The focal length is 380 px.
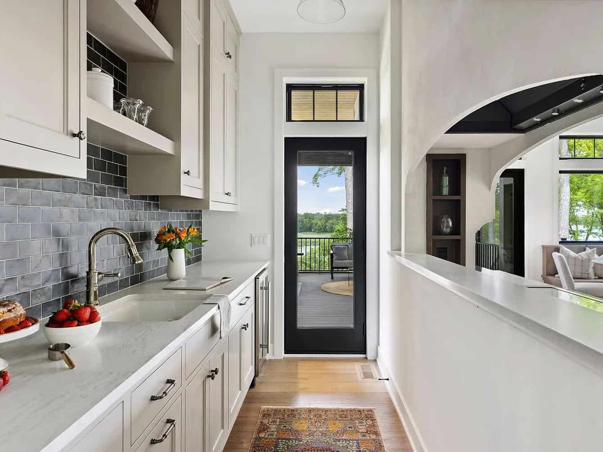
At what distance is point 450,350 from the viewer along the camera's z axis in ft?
5.00

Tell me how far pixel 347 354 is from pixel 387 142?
1985 millimetres

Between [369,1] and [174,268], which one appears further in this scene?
[369,1]

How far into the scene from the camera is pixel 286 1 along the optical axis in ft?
9.75

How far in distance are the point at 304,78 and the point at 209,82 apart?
4.05 ft

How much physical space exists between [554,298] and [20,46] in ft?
5.24

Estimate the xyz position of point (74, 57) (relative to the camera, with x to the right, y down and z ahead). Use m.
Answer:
(-0.72, -0.53, 1.23)

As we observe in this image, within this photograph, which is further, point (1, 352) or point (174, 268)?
point (174, 268)

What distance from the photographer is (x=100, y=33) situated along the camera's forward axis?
1756 millimetres

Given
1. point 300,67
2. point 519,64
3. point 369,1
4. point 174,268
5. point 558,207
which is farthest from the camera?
point 300,67

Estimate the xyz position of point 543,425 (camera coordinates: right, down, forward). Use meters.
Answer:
(0.56, 0.46, 0.85)

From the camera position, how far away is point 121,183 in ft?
6.95

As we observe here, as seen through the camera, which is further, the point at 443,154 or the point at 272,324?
the point at 272,324

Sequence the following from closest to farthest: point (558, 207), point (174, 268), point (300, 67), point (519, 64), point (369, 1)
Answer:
point (519, 64) < point (558, 207) < point (174, 268) < point (369, 1) < point (300, 67)

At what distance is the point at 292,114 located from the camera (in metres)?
3.62

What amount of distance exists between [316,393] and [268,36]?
122 inches

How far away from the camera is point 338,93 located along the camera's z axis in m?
3.60

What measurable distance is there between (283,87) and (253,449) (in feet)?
9.50

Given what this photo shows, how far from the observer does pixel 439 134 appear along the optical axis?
1.78 m

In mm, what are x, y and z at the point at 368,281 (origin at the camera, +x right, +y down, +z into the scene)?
(626, 514, 3517)

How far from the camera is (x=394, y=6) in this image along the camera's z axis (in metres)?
2.76

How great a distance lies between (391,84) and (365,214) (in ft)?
3.94

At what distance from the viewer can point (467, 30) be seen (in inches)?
55.4
